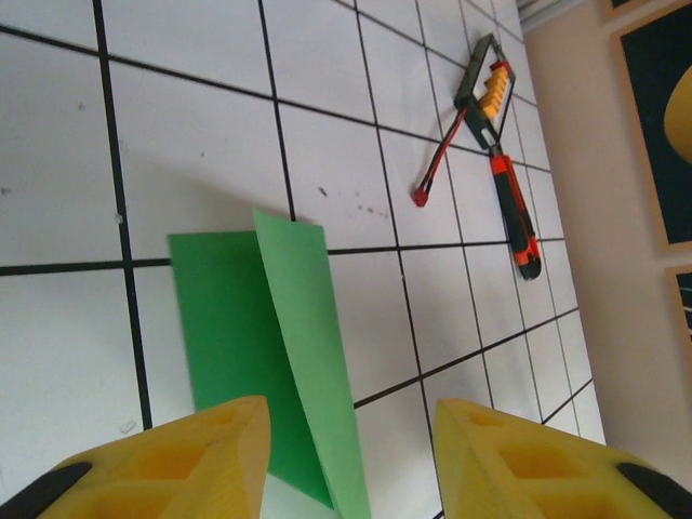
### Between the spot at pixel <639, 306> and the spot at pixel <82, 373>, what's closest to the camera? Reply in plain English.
The spot at pixel <82, 373> is nearer the lens.

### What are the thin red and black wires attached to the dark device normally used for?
They are normally used to carry electric current.

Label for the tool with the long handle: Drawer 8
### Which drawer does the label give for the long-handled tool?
Drawer 8

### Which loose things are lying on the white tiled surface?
Folded green paper, a red-and-black handled tool, a dark device with wires

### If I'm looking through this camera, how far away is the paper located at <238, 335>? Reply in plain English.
Depth: 225 mm.

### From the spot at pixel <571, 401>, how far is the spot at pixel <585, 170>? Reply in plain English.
About 345 mm, straight-line.

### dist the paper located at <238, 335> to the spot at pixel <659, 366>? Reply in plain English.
Straight line: 624 mm.

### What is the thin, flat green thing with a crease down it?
A folded sheet of paper

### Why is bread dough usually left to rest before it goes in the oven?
Resting lets the yeast make gas so the dough rises.

